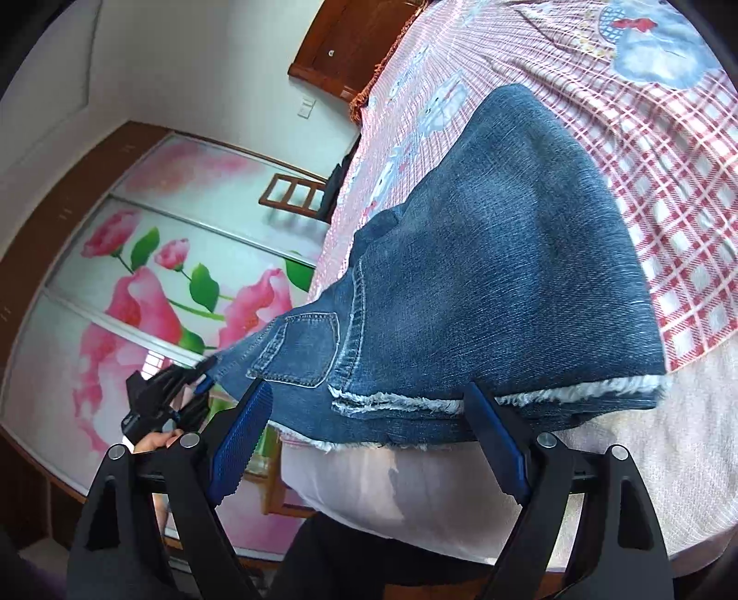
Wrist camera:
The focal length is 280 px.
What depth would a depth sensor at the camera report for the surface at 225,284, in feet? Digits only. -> 5
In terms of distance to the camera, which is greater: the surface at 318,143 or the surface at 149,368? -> surface at 318,143
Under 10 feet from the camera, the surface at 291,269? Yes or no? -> yes
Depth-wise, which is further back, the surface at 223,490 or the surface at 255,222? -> surface at 255,222
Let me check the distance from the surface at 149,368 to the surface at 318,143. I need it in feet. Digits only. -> 6
